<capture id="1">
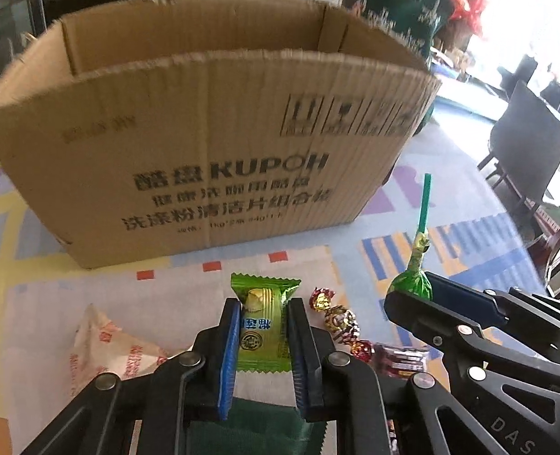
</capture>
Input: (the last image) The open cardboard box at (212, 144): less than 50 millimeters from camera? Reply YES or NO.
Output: NO
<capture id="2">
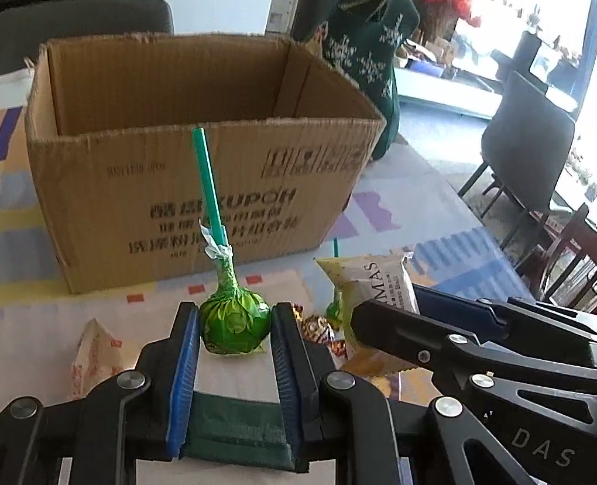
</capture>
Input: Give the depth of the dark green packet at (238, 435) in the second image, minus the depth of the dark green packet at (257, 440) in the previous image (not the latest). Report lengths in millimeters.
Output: 77 millimeters
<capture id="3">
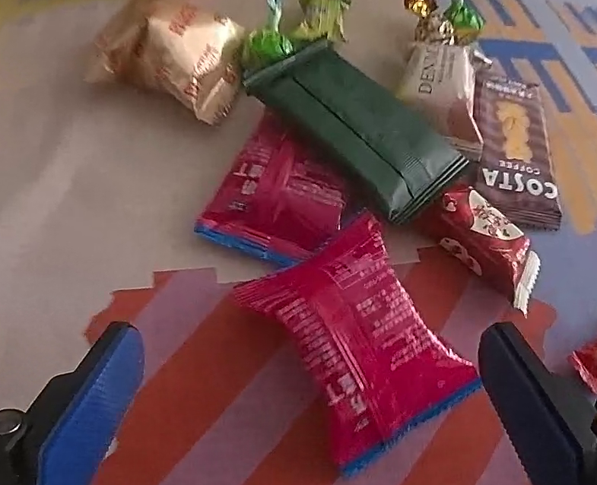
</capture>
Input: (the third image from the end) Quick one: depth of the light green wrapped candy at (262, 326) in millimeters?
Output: about 115 millimeters
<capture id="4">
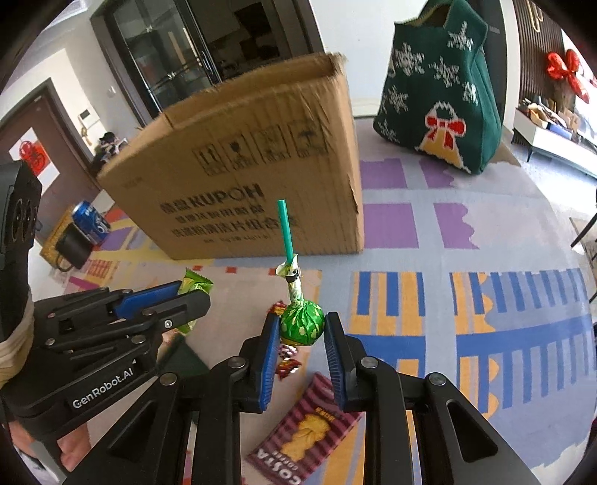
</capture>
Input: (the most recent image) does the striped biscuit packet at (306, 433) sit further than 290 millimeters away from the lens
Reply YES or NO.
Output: NO
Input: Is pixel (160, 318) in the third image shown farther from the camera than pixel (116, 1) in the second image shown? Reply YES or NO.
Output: NO
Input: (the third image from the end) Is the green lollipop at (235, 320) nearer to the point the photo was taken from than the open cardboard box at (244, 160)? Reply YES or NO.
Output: YES
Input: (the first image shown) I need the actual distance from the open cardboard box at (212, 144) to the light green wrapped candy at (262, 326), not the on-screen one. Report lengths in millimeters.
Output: about 82 millimeters
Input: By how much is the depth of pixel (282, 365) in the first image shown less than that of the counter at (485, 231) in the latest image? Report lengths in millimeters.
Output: 63 millimeters
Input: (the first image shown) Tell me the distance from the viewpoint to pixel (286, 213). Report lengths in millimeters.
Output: about 189 millimeters
